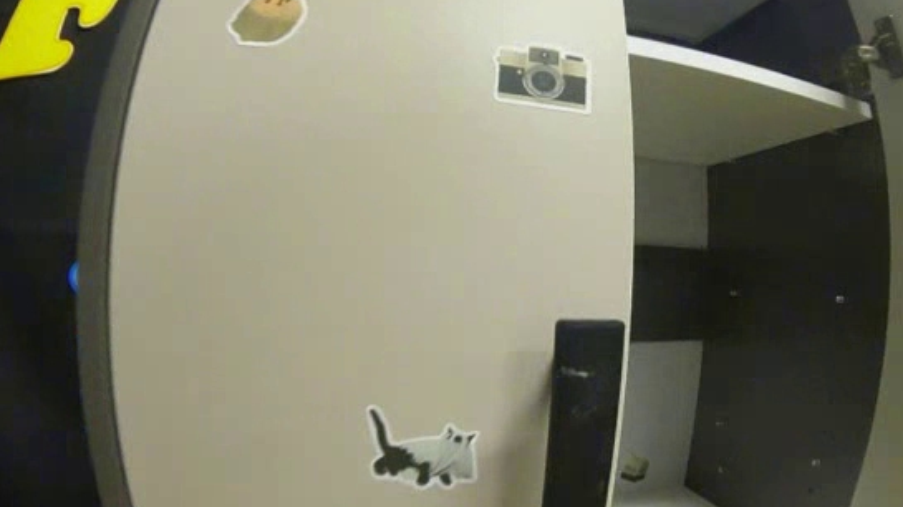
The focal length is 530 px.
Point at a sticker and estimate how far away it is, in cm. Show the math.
Location: (423, 461)
Endpoints: (375, 442), (474, 465)
Size in the image = sqrt((474 - 375)**2 + (465 - 442)**2) = 102 px
Actual size ~ 4.9 cm
Distance = focal length * actual size / size in the image = 530 * 4.9 / 102 = 25.5 cm
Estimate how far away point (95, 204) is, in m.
0.210
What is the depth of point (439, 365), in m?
0.238
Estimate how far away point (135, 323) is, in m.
0.216
